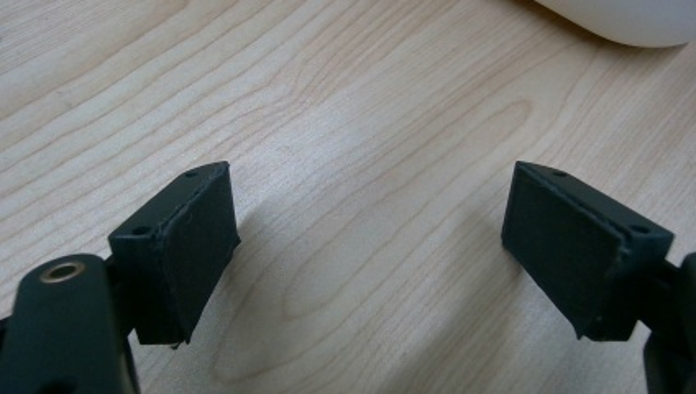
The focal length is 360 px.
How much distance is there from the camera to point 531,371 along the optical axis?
0.099m

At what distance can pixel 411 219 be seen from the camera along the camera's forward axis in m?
0.114

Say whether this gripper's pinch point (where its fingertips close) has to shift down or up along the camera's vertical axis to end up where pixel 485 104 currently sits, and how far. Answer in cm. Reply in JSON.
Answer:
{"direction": "up", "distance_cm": 3.0}

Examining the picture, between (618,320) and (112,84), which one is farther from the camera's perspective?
(112,84)

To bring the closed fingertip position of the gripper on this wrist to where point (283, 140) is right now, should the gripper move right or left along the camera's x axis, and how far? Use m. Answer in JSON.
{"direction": "left", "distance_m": 0.027}

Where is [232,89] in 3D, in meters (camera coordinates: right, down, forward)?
(-0.042, -0.040, 0.130)

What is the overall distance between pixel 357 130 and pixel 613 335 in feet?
0.296

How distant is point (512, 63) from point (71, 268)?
0.153m

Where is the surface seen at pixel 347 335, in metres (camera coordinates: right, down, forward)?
(0.000, 0.039, 0.101)

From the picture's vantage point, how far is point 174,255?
2.71 inches

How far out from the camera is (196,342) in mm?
100

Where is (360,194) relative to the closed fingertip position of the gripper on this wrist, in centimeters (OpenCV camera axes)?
(-0.1, 0.4, 0.9)

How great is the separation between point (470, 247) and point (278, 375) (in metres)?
0.068

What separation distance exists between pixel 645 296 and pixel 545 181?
0.030 metres

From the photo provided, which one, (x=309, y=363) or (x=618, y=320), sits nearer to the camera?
(x=618, y=320)

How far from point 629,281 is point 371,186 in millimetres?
71

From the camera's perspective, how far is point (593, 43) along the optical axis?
14.5cm

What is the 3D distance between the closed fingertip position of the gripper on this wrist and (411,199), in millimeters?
19

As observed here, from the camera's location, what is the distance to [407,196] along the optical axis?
117mm

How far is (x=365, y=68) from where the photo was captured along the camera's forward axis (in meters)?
0.136

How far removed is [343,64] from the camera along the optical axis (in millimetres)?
136

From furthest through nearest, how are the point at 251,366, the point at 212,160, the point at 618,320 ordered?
the point at 212,160, the point at 251,366, the point at 618,320

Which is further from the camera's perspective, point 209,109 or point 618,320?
point 209,109

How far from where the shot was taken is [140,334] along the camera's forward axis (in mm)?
71

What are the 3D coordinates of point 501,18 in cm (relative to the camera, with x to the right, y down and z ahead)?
(6.4, -7.5, 14.8)

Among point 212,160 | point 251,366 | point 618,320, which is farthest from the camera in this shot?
point 212,160

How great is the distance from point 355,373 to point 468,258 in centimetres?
4.8
